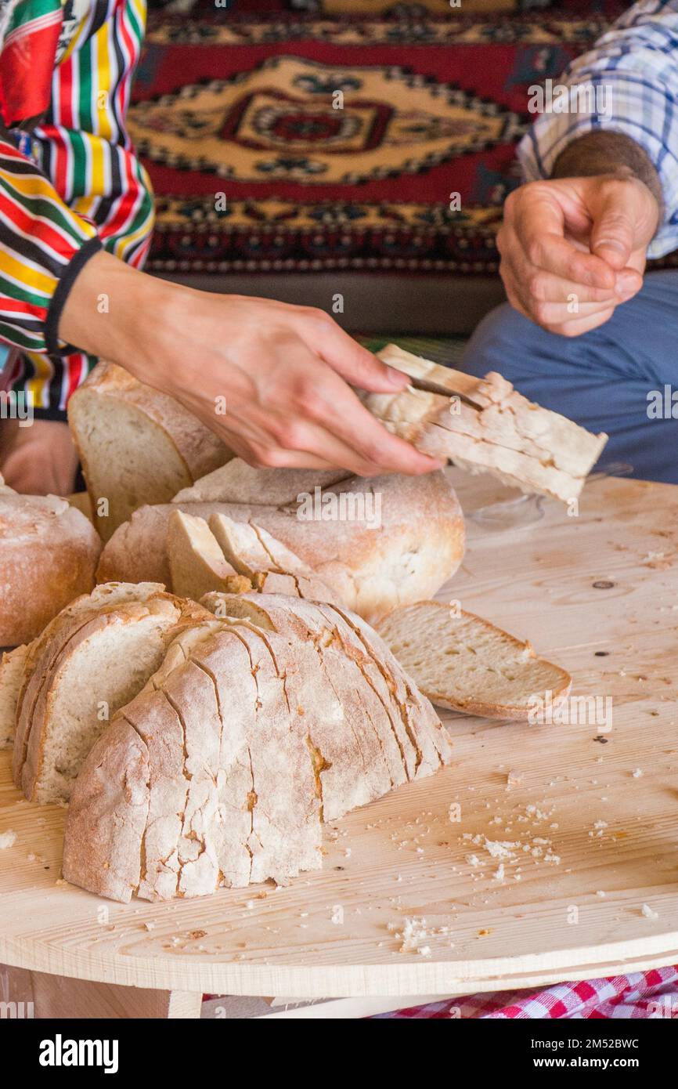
[request] If I'm looking through this camera, how far away is the black cuff on sleeve near (64, 295)?
[reply] Around 39 inches.
[request] Find the distance between the knife near (443, 391) and the camera.
[reply] Estimated at 38 inches.
